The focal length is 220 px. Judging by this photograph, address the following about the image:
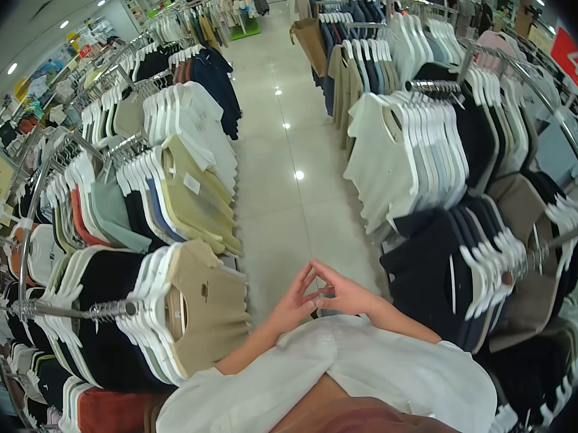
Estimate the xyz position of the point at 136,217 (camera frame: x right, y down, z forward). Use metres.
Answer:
(-0.540, 0.001, 0.655)

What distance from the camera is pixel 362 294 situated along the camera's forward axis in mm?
413

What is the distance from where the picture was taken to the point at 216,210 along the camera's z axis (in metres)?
1.042

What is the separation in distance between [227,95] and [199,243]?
1.200 m

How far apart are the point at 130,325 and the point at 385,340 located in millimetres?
608

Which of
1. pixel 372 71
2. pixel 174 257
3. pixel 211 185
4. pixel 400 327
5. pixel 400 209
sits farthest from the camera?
pixel 211 185

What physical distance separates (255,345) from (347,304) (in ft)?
0.687

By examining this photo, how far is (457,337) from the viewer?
1.244ft

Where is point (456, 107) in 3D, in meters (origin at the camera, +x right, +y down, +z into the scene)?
(0.536, -0.349, 0.493)

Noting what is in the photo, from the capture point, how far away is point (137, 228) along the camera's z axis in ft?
2.182

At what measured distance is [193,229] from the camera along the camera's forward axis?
737 mm

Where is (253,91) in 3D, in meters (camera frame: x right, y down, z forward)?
(-0.393, -1.426, 2.229)

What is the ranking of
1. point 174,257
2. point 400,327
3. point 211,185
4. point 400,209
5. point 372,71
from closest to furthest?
point 400,327 → point 174,257 → point 400,209 → point 372,71 → point 211,185

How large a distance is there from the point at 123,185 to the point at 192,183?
0.295m

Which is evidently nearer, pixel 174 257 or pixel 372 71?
pixel 174 257

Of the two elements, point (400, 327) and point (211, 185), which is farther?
point (211, 185)

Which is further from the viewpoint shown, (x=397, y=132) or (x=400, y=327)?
(x=397, y=132)

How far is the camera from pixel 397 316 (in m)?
0.372

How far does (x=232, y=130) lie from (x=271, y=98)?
0.767 meters

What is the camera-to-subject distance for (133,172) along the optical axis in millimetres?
636

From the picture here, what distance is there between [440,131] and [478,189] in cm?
22.5

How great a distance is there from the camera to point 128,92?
0.769 metres

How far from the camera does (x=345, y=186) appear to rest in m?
1.585
